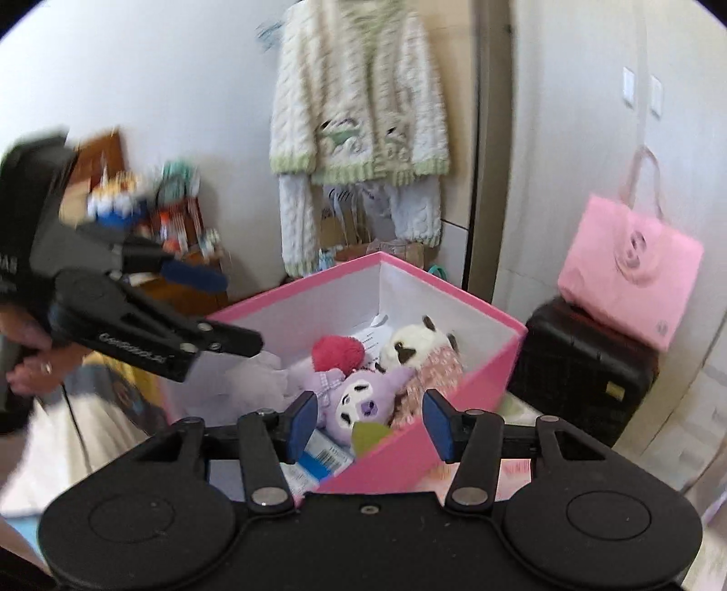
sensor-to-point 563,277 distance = 68.9 centimeters
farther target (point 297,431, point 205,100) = point 205,100
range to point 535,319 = 73.5 centimeters
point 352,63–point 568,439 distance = 100.2 centimeters
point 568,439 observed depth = 7.7 centimeters
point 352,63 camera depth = 73.4 centimeters
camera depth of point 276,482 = 6.2 centimeters
